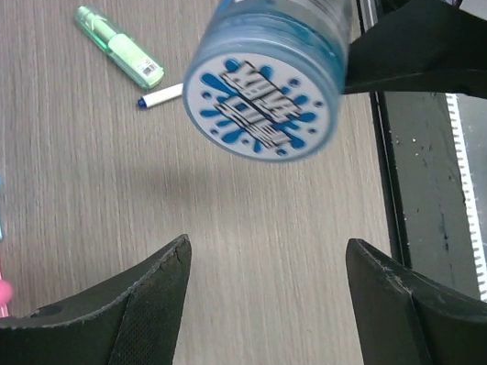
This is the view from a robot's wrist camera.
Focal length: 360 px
Question: Is the small translucent green tube small enough across to fit a 5 cm opening? Write 1 for yes and 0 for no.
Answer: 1

Question: What's the range from the camera to the small translucent green tube, in cm? Roughly is fine.
Answer: The depth is 31 cm.

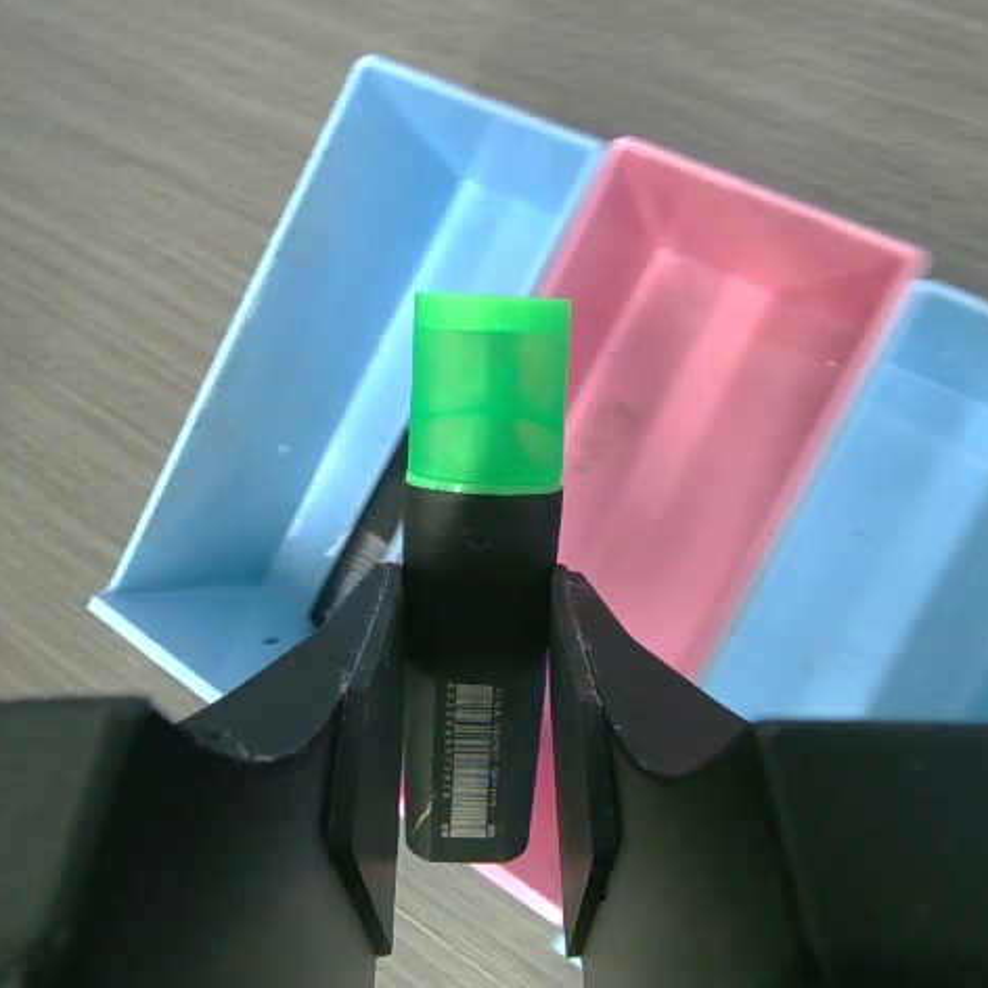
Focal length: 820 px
Question: Is the green cap small enough across to fit a 1 cm opening? Write 1 for yes and 0 for no.
Answer: 0

Question: What's the range from the camera to the pink bin, in cm? Roughly is fine.
Answer: The depth is 25 cm.

